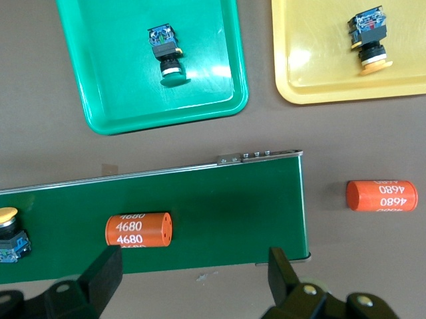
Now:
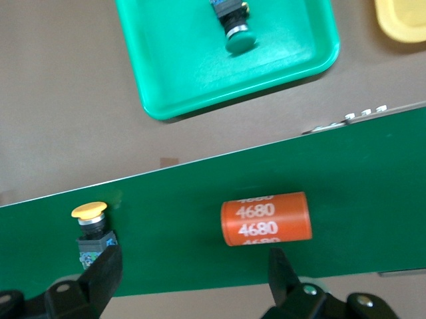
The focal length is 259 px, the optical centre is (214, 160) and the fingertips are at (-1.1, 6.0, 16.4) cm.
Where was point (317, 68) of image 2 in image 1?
[231, 111]
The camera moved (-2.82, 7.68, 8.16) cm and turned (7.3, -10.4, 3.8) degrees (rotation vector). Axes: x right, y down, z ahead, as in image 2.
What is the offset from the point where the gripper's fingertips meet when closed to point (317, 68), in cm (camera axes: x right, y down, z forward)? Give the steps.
Same point in image 1: (231, 111)
Lens distortion: small
With the camera's turn undone = (231, 111) rotated by (-7.3, 10.4, -3.8) degrees = (276, 141)
Parallax in y = 141 - 68 = 73 px
Pixels from centre = 141 - 160 = -19 px
Depth = (focal length * move down - pixels from centre * move ahead) / parallax = (259 * 7.68 - (-19) * 8.16) / 73 = (1989.12 - (-155.04)) / 73 = 2144.16 / 73 = 29.4 cm
Right of the camera = (x - centre x) * depth / focal length = (317 - 214) * 29.4 / 259 = 11.7 cm
Down from the camera = (y - centre y) * depth / focal length = (68 - 160) * 29.4 / 259 = -10.4 cm
Offset = (right, down, depth) - fingertips = (11.7, -10.4, 29.4) - (-1.1, 6.0, 16.4) = (12.8, -16.4, 13.0) cm
Between the fingers? no
